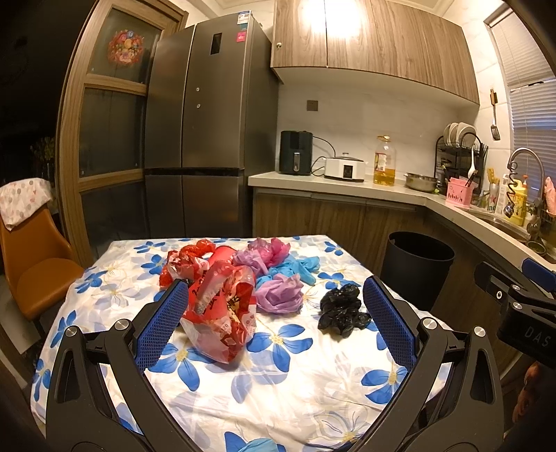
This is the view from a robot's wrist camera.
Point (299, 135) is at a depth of 1323 millimetres.
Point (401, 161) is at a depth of 1385 millimetres.
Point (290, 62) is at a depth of 1072 millimetres.
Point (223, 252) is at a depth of 444 millimetres.
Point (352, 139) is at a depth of 1441 millimetres.
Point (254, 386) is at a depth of 205 millimetres.
